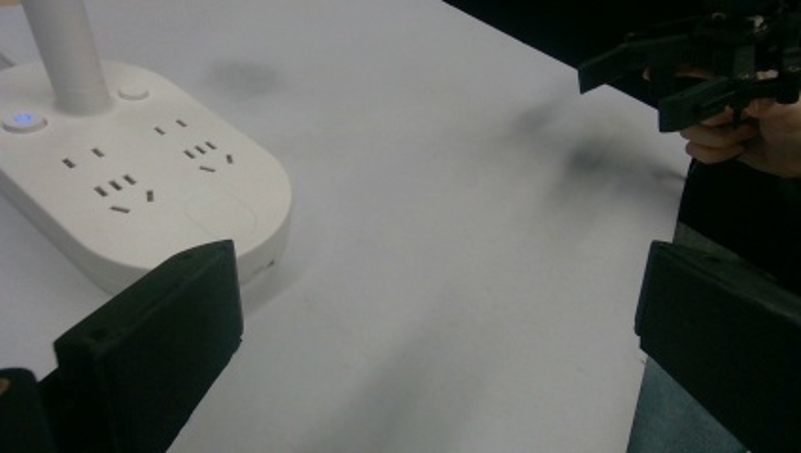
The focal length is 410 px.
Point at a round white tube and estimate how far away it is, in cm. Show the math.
Location: (63, 51)
Edge pixels: (44, 62), (92, 46)
Apparent size = √((92 − 44)² + (62 − 46)²) = 51 px
Real size ≈ 2.2 cm
Distance = focal length × real size / apparent size = 410 × 2.2 / 51 = 17.7 cm
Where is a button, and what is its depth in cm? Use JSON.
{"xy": [23, 121], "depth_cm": 19.2}
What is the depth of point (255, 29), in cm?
38.4
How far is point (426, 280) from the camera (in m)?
0.236
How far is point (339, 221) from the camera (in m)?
0.249
